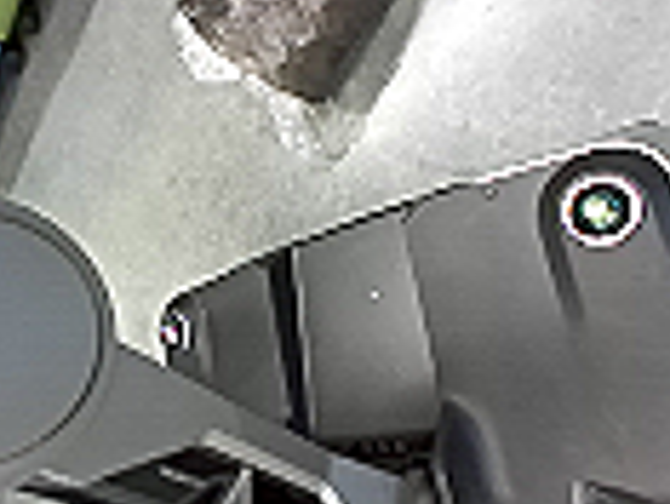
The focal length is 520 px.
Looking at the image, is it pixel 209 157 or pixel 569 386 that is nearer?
pixel 569 386

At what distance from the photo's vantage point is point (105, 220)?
1297 millimetres

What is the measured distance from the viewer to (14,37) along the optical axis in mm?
1398

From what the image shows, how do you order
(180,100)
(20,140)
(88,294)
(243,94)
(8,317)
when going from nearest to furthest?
(8,317), (88,294), (243,94), (180,100), (20,140)

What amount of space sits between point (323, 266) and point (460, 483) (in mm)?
290

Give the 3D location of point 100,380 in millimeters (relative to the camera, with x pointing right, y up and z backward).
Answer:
(-123, -68, -272)

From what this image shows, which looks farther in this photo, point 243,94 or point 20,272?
point 243,94

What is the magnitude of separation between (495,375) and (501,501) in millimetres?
107

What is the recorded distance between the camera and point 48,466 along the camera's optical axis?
0.839 ft

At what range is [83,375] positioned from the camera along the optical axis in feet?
0.876

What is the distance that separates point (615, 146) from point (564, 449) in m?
0.246

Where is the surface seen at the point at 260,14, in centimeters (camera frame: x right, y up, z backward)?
(-10.0, 32.1, -70.1)

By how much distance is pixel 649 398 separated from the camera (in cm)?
38.3

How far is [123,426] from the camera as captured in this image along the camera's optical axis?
0.930 feet

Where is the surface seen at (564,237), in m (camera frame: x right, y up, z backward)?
(0.185, 0.012, -0.414)

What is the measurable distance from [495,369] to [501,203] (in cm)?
14.5

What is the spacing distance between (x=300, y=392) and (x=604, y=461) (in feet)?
1.074

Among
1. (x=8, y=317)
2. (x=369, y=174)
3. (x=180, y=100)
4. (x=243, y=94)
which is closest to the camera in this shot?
(x=8, y=317)

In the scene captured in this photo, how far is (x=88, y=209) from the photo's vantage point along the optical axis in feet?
4.393

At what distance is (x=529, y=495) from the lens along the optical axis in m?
0.428

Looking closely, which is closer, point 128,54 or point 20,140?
point 128,54

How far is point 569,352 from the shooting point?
41.5 centimetres

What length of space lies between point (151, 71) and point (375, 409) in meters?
0.926
